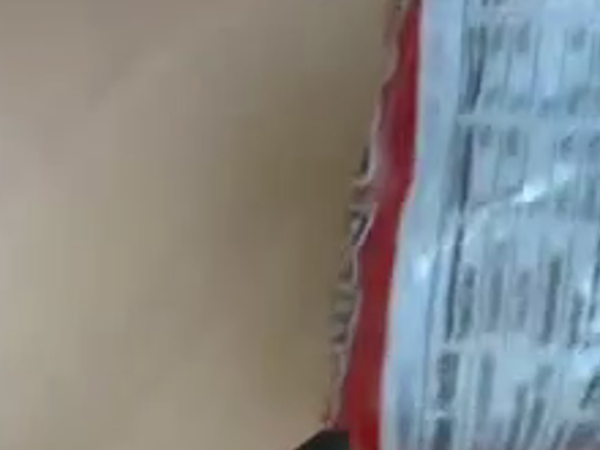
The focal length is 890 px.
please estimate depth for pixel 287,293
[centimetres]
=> about 20.1 centimetres
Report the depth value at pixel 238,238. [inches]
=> about 7.9 inches
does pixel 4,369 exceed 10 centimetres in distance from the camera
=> yep
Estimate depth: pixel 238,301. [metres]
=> about 0.197 metres
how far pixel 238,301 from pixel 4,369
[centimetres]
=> about 5.0 centimetres
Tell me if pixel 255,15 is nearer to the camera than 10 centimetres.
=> nope
